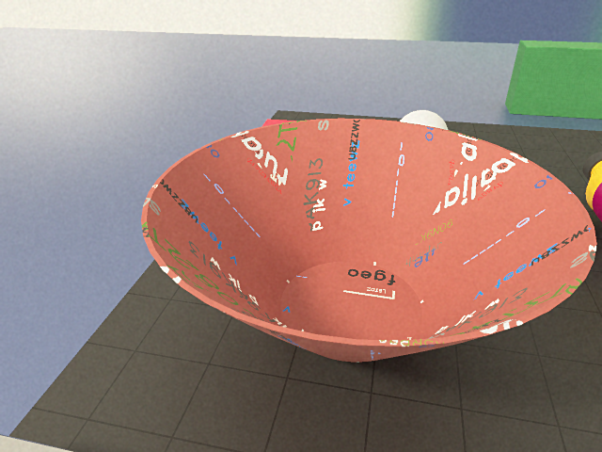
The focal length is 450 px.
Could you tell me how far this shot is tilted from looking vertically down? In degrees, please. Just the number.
58

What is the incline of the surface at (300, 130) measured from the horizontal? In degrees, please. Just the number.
54

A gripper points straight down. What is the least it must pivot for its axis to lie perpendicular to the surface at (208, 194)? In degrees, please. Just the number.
52

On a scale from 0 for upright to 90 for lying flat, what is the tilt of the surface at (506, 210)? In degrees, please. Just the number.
38

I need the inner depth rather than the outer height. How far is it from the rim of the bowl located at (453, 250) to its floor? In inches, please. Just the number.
3.4

